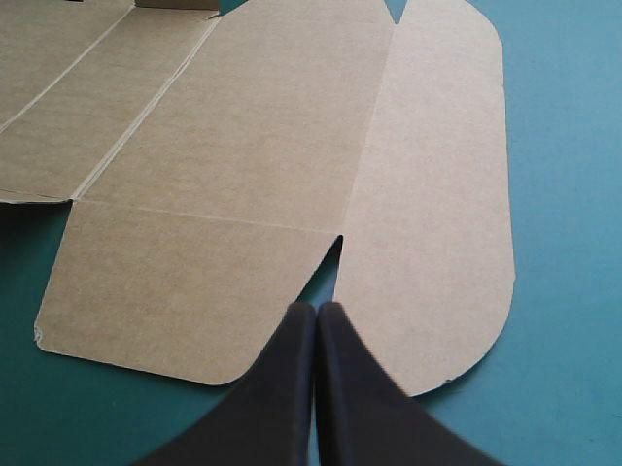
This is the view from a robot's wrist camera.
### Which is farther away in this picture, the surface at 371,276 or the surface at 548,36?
surface at 548,36

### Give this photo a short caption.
Unfolded cardboard box near dark gripper tips

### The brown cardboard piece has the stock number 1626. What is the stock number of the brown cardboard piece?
The stock number of the brown cardboard piece is 1626.

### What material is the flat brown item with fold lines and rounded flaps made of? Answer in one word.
Cardboard

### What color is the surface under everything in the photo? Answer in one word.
Teal

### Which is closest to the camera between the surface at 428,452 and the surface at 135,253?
surface at 428,452

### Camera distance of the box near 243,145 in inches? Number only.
14

